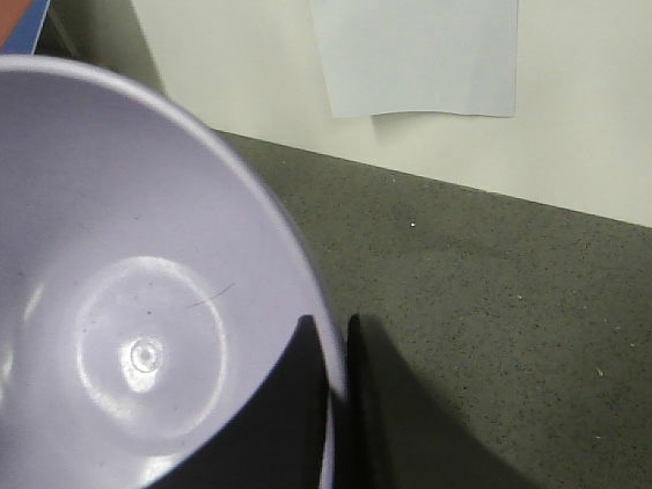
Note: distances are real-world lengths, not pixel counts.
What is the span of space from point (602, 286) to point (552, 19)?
0.858 ft

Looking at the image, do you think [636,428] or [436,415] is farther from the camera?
[636,428]

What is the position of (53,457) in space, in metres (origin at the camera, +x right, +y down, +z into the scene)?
(-0.074, 0.058, 0.162)

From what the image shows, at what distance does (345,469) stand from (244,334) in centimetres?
6.7

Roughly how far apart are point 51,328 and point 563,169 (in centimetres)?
56.9

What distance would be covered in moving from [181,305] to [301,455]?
104 mm

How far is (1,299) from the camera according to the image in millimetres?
165

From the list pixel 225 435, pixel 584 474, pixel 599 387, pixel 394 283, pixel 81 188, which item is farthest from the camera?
pixel 394 283

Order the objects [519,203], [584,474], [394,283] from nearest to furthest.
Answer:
[584,474], [394,283], [519,203]

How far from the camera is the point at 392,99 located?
0.644 meters

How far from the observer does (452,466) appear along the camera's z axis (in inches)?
2.65

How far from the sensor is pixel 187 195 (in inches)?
5.85

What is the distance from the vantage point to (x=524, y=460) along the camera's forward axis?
46.4cm

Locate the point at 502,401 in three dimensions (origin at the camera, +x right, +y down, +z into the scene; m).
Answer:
(0.153, 0.136, 0.503)

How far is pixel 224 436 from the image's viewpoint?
75 mm

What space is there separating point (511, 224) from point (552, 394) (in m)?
0.217

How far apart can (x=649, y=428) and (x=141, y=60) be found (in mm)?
878

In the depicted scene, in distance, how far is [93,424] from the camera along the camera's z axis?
167mm

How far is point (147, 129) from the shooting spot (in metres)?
0.135

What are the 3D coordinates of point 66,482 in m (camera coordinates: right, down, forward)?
(-0.069, 0.064, 0.160)

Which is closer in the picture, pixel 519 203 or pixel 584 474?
pixel 584 474

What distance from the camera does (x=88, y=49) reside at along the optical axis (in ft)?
3.363

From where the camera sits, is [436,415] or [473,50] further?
[473,50]
